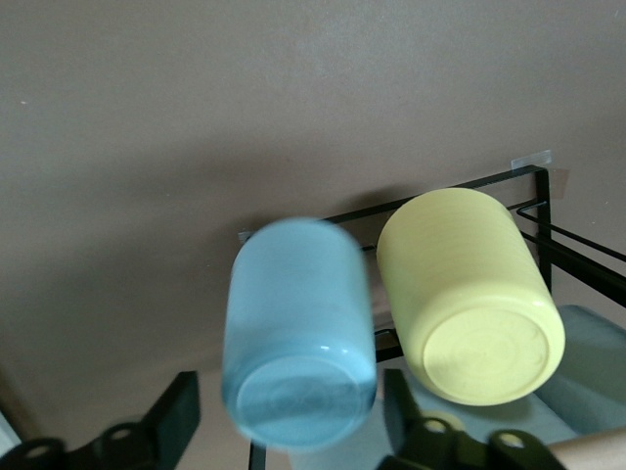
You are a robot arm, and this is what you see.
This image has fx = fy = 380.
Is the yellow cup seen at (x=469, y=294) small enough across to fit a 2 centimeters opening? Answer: No.
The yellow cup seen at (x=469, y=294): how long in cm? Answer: 10 centimeters.
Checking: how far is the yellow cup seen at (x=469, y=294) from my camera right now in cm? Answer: 13 centimeters.
